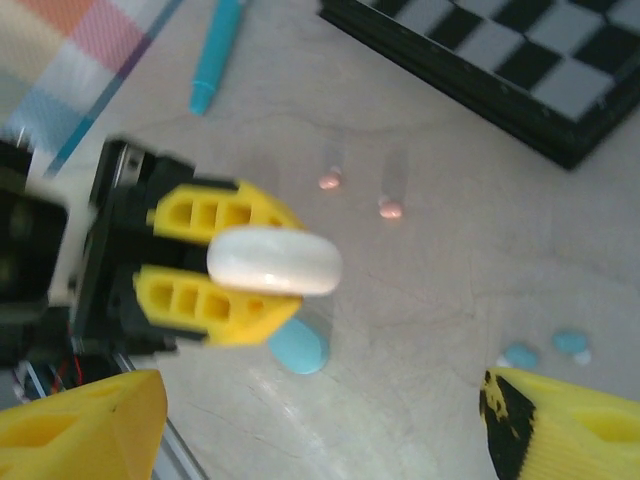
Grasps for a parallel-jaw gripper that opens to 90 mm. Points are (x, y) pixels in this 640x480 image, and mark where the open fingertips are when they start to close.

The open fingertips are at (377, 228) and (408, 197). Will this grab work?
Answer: Yes

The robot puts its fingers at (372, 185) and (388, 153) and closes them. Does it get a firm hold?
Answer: No

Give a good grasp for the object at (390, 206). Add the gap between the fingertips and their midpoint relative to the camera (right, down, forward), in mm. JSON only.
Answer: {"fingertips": [[382, 228], [398, 194]], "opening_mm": 37, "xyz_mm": [72, -29, 378]}

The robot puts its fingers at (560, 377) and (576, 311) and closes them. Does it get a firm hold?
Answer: Yes

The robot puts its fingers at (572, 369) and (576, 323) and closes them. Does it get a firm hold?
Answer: Yes

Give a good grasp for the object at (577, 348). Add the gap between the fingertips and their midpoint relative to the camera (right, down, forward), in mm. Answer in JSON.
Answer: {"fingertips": [[568, 379], [572, 313]], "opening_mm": 48, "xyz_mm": [190, 78, 290]}

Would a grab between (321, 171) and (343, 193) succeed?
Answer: Yes

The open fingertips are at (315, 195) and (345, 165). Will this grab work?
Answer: Yes

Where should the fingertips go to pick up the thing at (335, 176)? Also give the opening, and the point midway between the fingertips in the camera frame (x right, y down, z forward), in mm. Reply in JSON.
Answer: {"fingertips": [[321, 173], [344, 191]], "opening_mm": 37, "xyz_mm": [19, -62, 413]}

